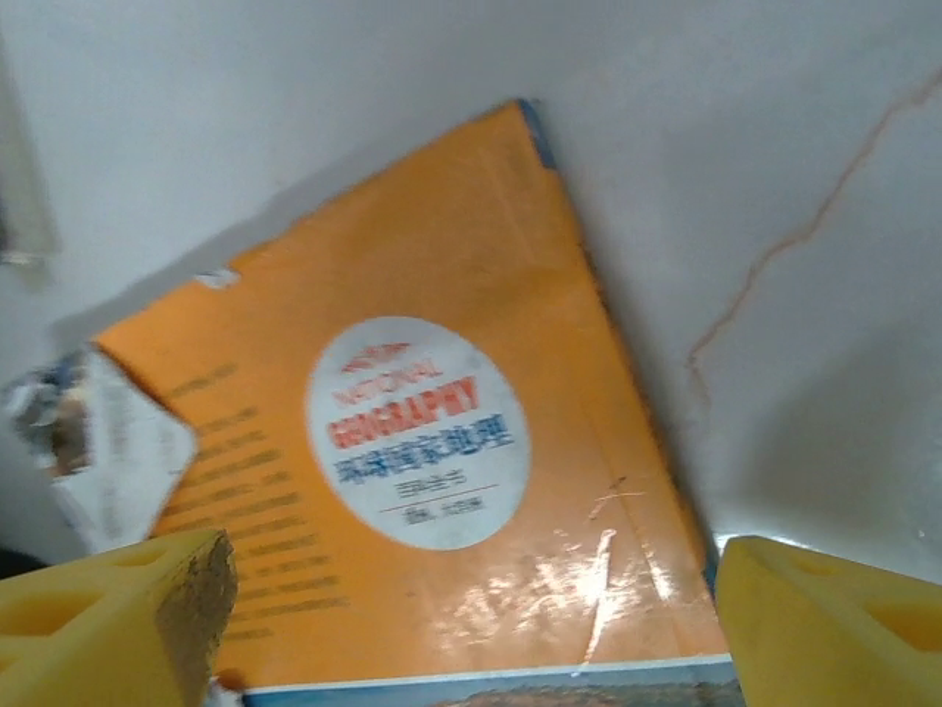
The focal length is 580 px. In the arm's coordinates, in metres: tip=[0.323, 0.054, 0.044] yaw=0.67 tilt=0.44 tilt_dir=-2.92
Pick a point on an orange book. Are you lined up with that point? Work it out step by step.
Orange book: at (430, 470)
Where the gripper would land: (521, 496)
Offset right in the image ~ -0.019 m
Offset up in the image ~ 0.001 m
Image right, in the arm's axes = (cos(yaw), sin(yaw)) = (cos(0.67), sin(0.67)) = (0.784, 0.621)
Image up, in the arm's axes = (-sin(yaw), cos(yaw)) = (-0.621, 0.784)
Move = offset right * image right + offset up * image up = -0.019 * (0.784, 0.621) + 0.001 * (-0.621, 0.784) = (-0.016, -0.011) m
Target = tip + move = (0.323, 0.054) + (-0.016, -0.011) = (0.307, 0.043) m
Distance to move = sqrt((-0.016)**2 + (-0.011)**2) = 0.019 m
Lined up (within 0.02 m)? 0.019 < 0.02, so yes
